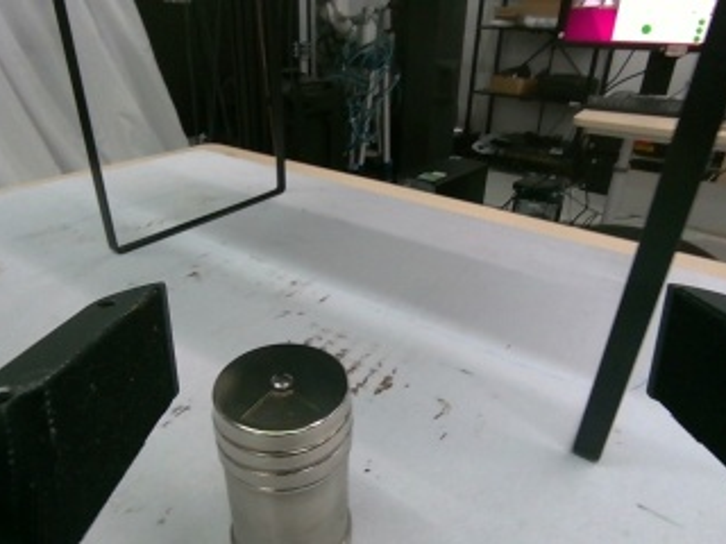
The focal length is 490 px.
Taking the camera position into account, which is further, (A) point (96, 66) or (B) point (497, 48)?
(B) point (497, 48)

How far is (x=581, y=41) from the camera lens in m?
1.47

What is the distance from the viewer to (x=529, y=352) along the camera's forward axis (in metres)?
0.29

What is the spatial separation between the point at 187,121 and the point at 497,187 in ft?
5.44

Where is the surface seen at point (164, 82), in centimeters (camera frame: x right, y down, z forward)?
(-78.1, -74.7, 193.4)

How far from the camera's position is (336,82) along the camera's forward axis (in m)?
2.12

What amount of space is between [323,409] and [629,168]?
5.723 feet

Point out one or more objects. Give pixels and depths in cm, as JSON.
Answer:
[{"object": "canister", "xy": [282, 445], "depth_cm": 13.1}]

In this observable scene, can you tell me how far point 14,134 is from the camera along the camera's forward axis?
1.53 m

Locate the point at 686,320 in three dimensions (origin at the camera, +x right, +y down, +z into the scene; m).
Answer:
(0.057, 0.009, 0.085)

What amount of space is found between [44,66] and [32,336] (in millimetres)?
1683

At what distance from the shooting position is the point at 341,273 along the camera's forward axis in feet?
1.23

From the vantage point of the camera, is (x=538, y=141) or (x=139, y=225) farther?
(x=538, y=141)

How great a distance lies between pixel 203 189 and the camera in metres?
0.54

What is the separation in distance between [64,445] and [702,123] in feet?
0.59

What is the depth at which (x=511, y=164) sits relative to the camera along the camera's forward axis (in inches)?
118.41

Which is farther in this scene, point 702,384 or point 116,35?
point 116,35

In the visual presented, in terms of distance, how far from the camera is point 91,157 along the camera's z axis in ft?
1.17
